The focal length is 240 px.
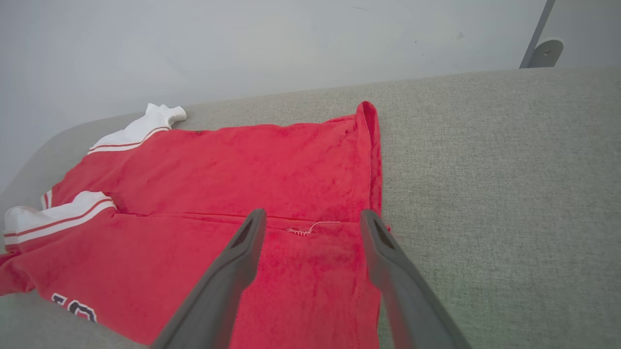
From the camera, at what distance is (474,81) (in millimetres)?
257

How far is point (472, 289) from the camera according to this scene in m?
0.15

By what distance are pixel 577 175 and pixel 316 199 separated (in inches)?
7.93

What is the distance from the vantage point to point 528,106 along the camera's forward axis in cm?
22.0

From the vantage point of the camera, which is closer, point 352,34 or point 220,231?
point 220,231

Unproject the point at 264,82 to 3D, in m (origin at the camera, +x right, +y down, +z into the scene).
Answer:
(-0.095, -0.197, 0.505)

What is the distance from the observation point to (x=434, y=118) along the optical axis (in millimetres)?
234

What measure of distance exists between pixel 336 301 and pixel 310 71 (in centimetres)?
41.9

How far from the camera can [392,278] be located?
7.3 centimetres

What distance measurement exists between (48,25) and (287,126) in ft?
2.05

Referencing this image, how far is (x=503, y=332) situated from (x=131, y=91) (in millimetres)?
789

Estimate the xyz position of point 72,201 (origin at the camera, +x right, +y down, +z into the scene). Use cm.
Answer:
(-30.2, 3.3, 29.3)

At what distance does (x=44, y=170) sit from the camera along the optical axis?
397 millimetres

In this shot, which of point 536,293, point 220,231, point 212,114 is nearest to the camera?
point 536,293

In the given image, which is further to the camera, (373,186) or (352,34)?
(352,34)

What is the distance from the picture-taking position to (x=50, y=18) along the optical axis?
1.481 feet

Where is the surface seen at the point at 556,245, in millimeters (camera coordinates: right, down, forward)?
(161, 46, 149)

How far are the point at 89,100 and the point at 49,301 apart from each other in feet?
2.10

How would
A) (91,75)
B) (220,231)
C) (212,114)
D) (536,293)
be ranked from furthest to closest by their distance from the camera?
(91,75), (212,114), (220,231), (536,293)

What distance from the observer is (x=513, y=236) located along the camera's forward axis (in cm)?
15.8

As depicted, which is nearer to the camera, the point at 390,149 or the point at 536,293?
the point at 536,293

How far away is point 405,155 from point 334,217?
0.287 ft

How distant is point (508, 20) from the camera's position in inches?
13.02
